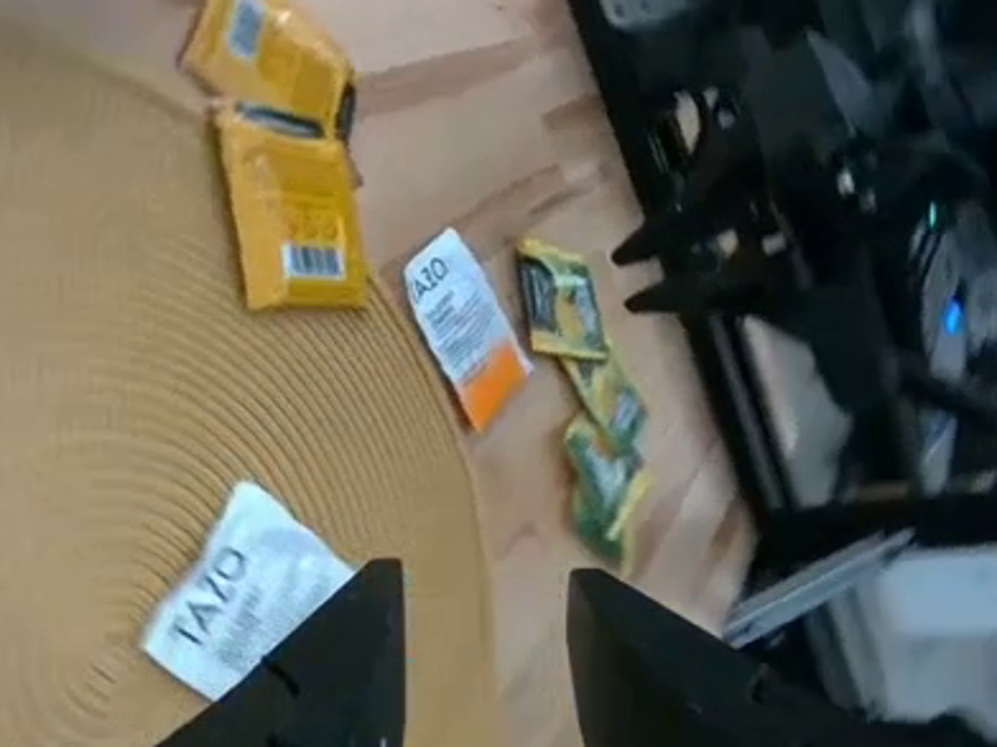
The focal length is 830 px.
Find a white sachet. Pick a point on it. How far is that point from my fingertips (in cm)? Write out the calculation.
Where the fingertips would meet: at (499, 600), depth ≈ 11.0 cm
White sachet: at (246, 595), depth ≈ 26.5 cm
Ahead = object depth - fingertip depth = 26.5 - 11.0 = 15.5 cm
Right of the fingertips ≈ -6.7 cm
Down from the fingertips ≈ 2.5 cm
Total distance = √(ahead² + right² + down²) = √(15.5² + (-6.7)² + 2.5²) = 17.1 cm
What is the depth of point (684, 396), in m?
0.583
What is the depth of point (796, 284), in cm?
35.3
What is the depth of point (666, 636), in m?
0.084
